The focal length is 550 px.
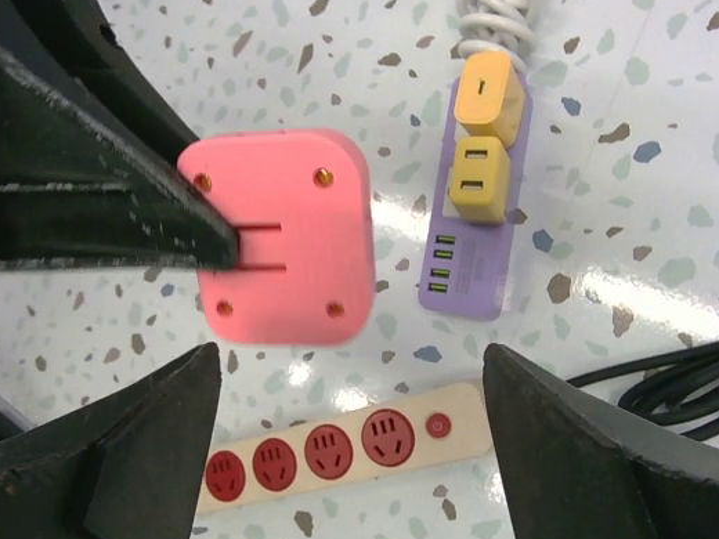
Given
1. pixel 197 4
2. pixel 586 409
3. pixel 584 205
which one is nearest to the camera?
pixel 586 409

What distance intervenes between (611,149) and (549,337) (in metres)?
0.126

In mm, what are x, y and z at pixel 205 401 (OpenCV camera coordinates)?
(-38, 33, 133)

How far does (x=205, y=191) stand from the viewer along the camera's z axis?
157mm

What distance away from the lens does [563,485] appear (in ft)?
0.297

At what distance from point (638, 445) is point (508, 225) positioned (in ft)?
0.915

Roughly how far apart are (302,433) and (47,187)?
0.268 metres

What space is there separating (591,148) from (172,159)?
27.8 cm

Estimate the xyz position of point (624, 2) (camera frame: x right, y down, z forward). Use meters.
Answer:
(0.172, -0.174, 0.359)

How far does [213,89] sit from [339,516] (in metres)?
0.381

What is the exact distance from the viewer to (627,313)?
1.078 feet

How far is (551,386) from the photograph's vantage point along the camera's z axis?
108mm

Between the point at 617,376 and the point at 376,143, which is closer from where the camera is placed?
the point at 617,376

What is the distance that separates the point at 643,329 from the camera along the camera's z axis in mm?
323

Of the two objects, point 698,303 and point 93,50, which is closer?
point 93,50

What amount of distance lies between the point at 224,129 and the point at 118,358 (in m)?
0.233

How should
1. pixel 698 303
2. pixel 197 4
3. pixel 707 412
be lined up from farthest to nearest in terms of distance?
pixel 197 4 > pixel 698 303 > pixel 707 412

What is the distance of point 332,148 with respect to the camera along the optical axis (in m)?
0.147

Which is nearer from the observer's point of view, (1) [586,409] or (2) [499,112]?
(1) [586,409]

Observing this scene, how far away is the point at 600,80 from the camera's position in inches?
14.06

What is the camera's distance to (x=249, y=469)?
0.388 meters

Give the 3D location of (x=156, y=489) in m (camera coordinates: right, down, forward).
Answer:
(-0.039, 0.042, 0.101)

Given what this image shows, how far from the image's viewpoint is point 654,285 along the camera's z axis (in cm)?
32.4
